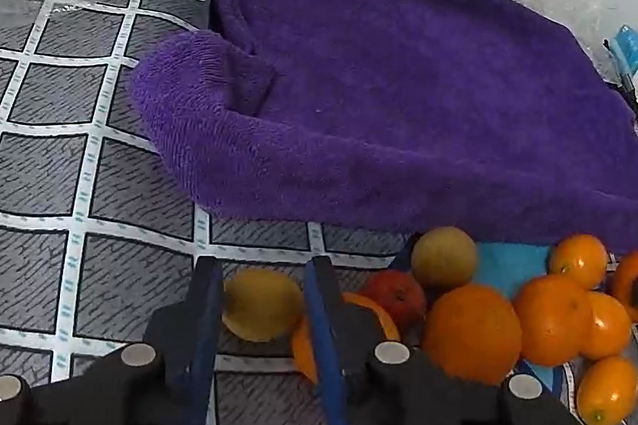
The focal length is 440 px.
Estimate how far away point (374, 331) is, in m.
0.087
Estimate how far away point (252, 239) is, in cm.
15.5
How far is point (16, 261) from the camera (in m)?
0.122
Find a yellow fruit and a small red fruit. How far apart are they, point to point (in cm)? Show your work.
Yellow fruit: pixel (263, 303), depth: about 12.7 cm
Small red fruit: pixel (392, 296), depth: about 13.8 cm
Difference in the image plane: about 4.3 cm
Depth difference = 13.8 - 12.7 = 1.1 cm
Distance = sqrt(difference in the image plane^2 + depth difference^2) = sqrt(4.3^2 + 1.1^2) = 4.4 cm
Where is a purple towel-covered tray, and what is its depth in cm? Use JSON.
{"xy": [407, 104], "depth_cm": 22.2}
